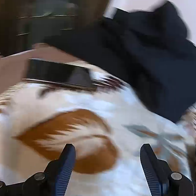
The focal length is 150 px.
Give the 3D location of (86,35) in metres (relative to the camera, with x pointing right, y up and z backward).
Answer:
(-0.038, 0.191, -0.432)

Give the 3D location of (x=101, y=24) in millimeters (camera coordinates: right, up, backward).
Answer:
(9, 242, -455)

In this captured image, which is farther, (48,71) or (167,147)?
(48,71)

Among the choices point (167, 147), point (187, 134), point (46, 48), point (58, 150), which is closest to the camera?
point (58, 150)

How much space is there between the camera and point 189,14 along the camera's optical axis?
0.642m

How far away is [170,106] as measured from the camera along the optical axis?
0.333m

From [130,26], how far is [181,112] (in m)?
0.295

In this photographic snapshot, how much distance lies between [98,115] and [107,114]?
0.92 inches

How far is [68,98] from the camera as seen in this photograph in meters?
0.288

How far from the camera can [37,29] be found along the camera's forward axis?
0.721 metres

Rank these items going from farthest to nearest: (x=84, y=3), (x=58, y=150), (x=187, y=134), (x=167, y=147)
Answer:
1. (x=84, y=3)
2. (x=187, y=134)
3. (x=167, y=147)
4. (x=58, y=150)

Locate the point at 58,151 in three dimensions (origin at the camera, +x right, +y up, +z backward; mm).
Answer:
(-59, -76, -202)

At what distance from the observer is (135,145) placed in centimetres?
24.3

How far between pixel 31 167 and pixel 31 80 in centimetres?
17.7

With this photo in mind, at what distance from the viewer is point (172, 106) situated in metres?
0.334

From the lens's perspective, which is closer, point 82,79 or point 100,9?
point 82,79

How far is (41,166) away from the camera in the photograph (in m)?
0.177

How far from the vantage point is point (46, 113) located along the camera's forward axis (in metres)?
0.244

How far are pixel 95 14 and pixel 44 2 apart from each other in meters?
0.393

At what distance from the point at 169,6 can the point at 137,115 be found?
1.044 feet

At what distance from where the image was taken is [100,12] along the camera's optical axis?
3.021 feet

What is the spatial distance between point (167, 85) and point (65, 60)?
0.263 metres

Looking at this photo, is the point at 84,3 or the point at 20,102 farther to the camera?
the point at 84,3
